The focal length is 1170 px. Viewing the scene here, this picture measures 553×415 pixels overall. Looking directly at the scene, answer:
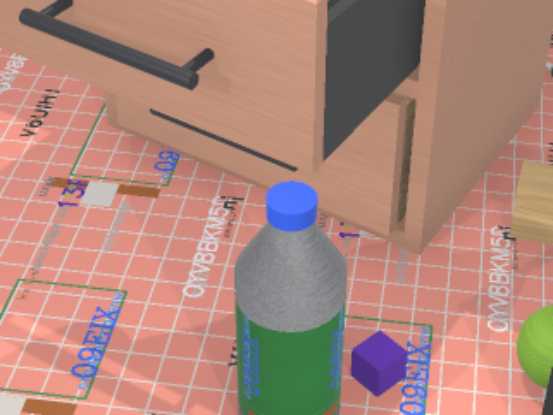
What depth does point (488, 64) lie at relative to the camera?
2.943 ft

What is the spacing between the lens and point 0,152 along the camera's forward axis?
40.10 inches

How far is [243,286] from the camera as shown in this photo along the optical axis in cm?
70.5

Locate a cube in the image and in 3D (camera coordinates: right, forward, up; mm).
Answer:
(378, 364), at (69, 800, -107)

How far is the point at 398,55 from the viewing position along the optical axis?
79.9 cm

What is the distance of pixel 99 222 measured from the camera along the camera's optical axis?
95.0 cm

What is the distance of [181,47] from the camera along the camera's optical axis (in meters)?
0.74

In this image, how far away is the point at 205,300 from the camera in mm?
885

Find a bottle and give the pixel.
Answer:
(290, 324)
